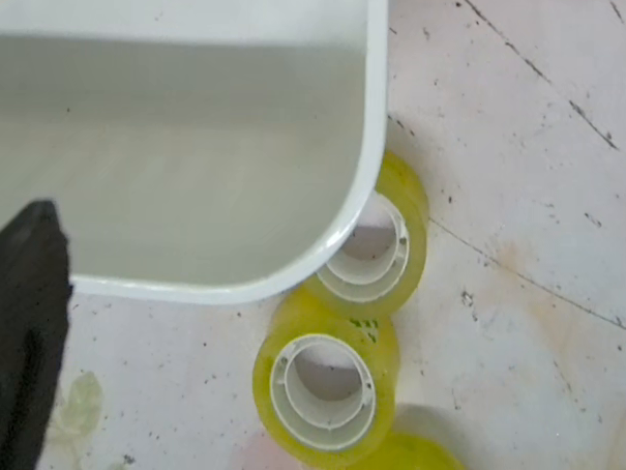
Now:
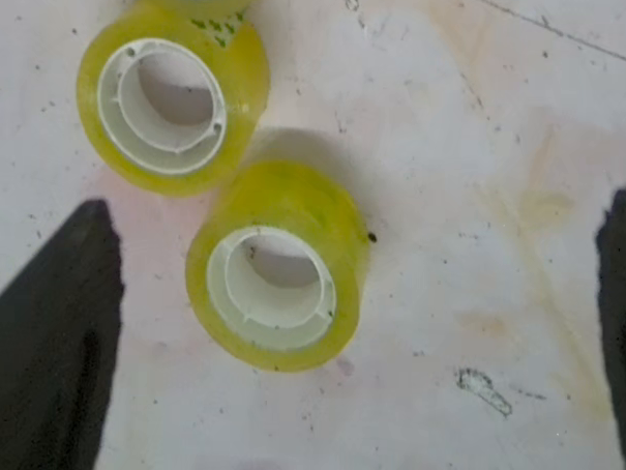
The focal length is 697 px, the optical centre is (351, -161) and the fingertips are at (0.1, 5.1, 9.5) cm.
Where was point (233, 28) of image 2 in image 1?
[378, 324]
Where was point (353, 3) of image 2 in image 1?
[468, 300]
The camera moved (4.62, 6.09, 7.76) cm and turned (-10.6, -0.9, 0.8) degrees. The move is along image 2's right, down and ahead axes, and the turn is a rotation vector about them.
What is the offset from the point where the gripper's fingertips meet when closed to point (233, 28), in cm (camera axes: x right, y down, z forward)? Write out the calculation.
Match in image 1: (378, 324)
Lens distortion: small
With the camera's turn undone = (378, 324) rotated by (10.6, 0.9, -0.8) degrees = (391, 153)
Shift in x = 391 - 233 = 158 px
Pixels from centre = 391 - 351 = 40 px
Depth = (focal length * move right - pixels from centre * move ahead) / shift = (697 * 4.62 - 40 * 7.76) / 158 = (3220.14 - 310.4) / 158 = 2909.74 / 158 = 18.4 cm
Right of the camera: about -3.1 cm
Down from the camera: about 4.7 cm
From the fingertips = (right, down, depth) - fingertips = (-3.1, 4.7, 18.4) - (0.1, 5.1, 9.5) = (-3.2, -0.4, 8.9) cm
If I closed now, would that point be between the fingertips? no
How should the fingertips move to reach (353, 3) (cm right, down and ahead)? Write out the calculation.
Match in image 1: (468, 300)
Lens distortion: small, but non-square pixels can throw off triangulation
Depth by eye: about 18.7 cm
Right of the camera: about 0.1 cm
Down from the camera: about 4.1 cm
From the fingertips = (right, down, depth) - fingertips = (0.1, 4.1, 18.7) - (0.1, 5.1, 9.5) = (0.0, -1.0, 9.2) cm
If I closed now, would that point be between the fingertips? no
